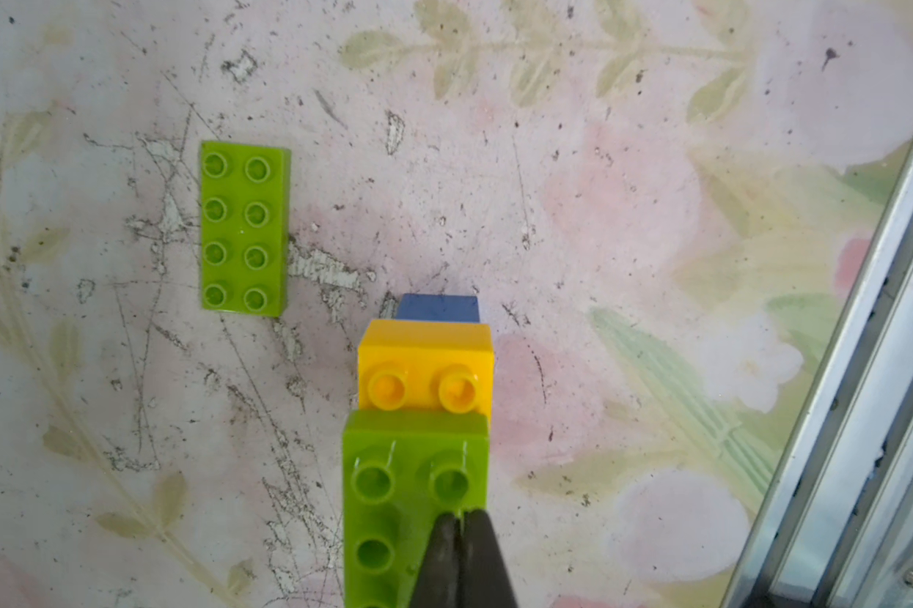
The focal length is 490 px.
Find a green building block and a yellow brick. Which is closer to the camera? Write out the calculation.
Green building block: at (245, 184), depth: about 19.1 cm
Yellow brick: at (425, 361), depth: about 11.3 cm
Depths: 11.3 < 19.1
Closer to the camera: yellow brick
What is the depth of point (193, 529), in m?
0.234
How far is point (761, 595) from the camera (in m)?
0.242
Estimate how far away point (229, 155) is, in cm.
18.9
